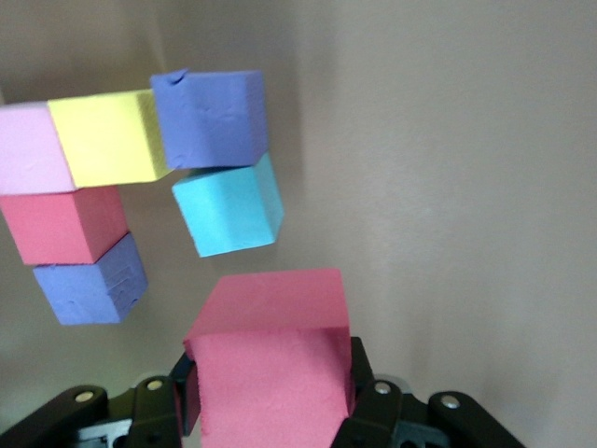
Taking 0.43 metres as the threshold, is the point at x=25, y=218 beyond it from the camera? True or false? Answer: false
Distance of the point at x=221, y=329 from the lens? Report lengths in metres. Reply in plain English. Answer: The z-distance from the camera to the point at x=221, y=329 is 0.129 metres.
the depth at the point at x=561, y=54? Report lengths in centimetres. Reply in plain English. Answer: The range from the camera to the point at x=561, y=54 is 25.0 centimetres.
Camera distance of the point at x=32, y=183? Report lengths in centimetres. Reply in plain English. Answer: Looking through the camera, the point at x=32, y=183 is about 26.2 centimetres away.
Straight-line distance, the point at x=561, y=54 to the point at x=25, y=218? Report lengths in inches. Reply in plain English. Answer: Between the point at x=561, y=54 and the point at x=25, y=218, the distance is 16.1 inches.
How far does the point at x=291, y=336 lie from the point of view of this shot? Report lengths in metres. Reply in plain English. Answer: In this image, the depth of the point at x=291, y=336 is roughly 0.124 metres.
